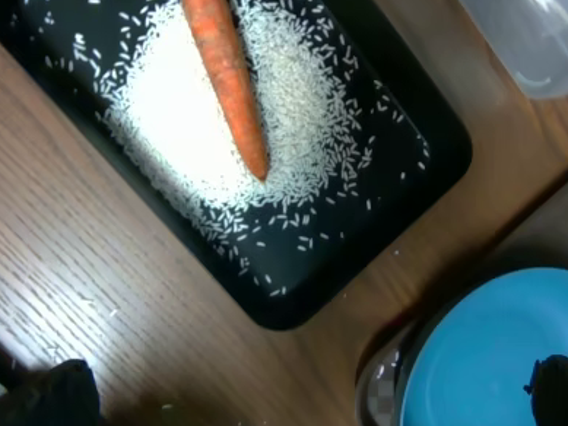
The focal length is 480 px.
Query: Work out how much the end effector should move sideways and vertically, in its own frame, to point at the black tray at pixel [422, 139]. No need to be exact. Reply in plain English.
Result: Shift 0.08 m right and 0.03 m down.
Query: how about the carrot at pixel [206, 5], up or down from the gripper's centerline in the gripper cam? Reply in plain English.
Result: Move the hand up.
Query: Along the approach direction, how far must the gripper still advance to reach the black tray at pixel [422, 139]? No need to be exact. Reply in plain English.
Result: 0.26 m in the pointing direction.
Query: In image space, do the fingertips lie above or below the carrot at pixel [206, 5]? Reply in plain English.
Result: In the picture, the fingertips are below the carrot at pixel [206, 5].
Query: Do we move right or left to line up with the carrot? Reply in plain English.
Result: I'm going with left.
